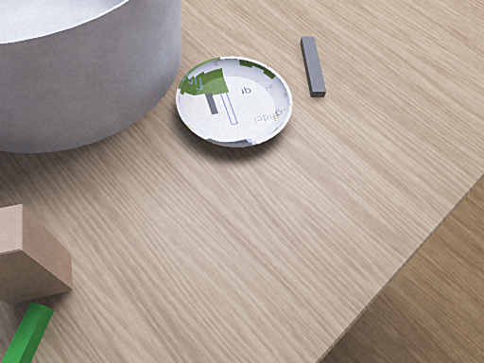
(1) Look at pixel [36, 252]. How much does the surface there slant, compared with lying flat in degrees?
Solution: 90°.
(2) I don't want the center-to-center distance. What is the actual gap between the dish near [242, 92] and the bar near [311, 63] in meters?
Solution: 0.025 m.
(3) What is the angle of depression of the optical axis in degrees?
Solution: 61°.
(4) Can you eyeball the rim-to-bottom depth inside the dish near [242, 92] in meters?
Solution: 0.012 m.
